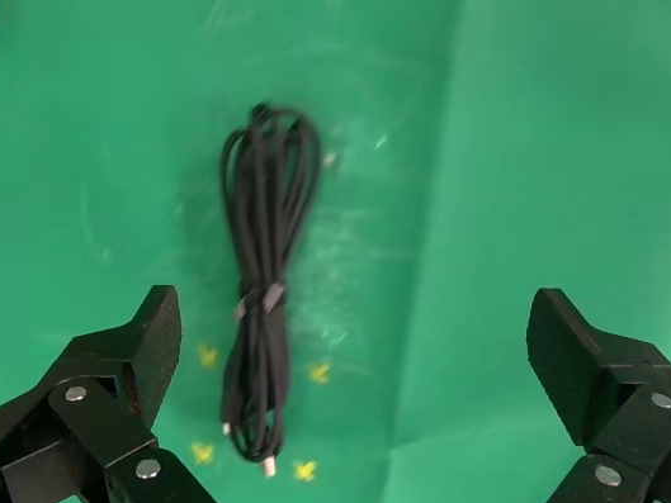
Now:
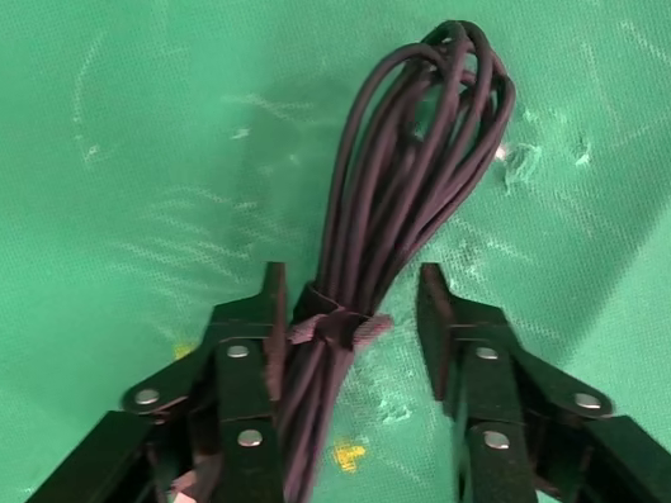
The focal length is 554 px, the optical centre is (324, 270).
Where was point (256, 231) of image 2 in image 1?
[210, 260]
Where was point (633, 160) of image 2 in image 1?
[409, 130]
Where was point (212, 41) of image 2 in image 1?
[142, 165]
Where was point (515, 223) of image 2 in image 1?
[355, 196]
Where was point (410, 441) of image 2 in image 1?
[354, 350]
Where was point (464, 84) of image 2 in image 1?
[283, 133]
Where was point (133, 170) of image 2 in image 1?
[130, 252]
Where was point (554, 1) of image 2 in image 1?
[320, 61]
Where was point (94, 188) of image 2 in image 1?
[114, 271]
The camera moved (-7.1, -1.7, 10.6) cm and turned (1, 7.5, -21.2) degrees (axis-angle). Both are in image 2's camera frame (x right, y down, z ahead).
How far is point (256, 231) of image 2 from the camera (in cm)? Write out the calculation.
Same point in image 1: (210, 260)
Lens distortion: small
Without the rotation = (210, 260) rotated by (-1, -7.5, 21.2) degrees = (144, 214)
Shift in x = 144 - 256 = -112 px
Pixels from centre = 144 - 324 = -180 px
Depth = (focal length × move right - pixels from centre × move ahead) / shift = (554 × (-7.1) - (-180) × 10.6) / (-112) = (-3933.4 - (-1908)) / (-112) = -2025.4 / (-112) = 18.1 cm
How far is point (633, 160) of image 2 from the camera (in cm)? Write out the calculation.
Same point in image 1: (409, 130)
Lens distortion: small
Without the rotation = (409, 130) rotated by (-1, -7.5, 21.2) degrees = (379, 169)
Shift in x = 379 - 633 = -254 px
Pixels from centre = 379 - 324 = 55 px
Depth = (focal length × move right - pixels from centre × move ahead) / shift = (554 × (-7.1) - 55 × 10.6) / (-254) = (-3933.4 - 583) / (-254) = -4516.4 / (-254) = 17.8 cm
